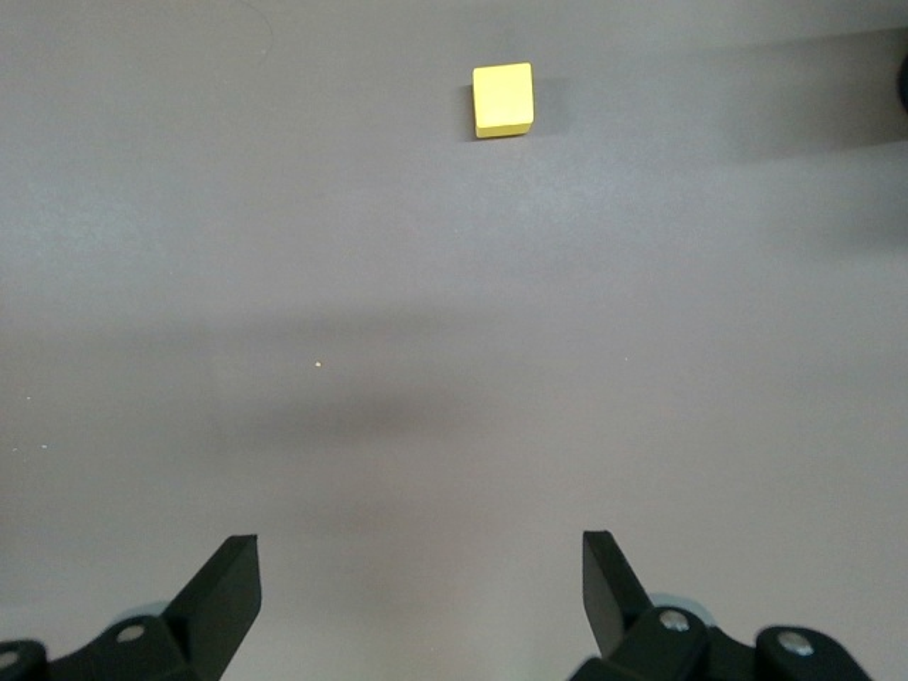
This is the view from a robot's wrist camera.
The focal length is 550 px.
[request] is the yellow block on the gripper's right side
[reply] Yep
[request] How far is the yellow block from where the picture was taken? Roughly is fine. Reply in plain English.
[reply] Looks like 465 mm.
